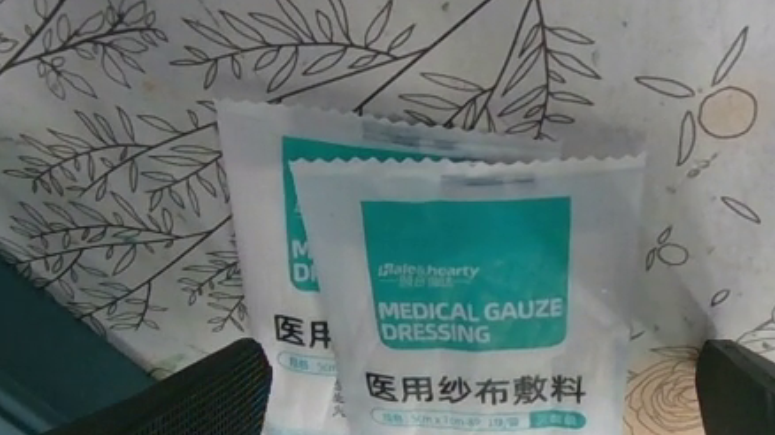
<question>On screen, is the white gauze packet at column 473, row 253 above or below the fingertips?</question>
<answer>above</answer>
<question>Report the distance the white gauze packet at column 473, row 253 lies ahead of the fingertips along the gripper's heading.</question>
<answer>0.006 meters</answer>
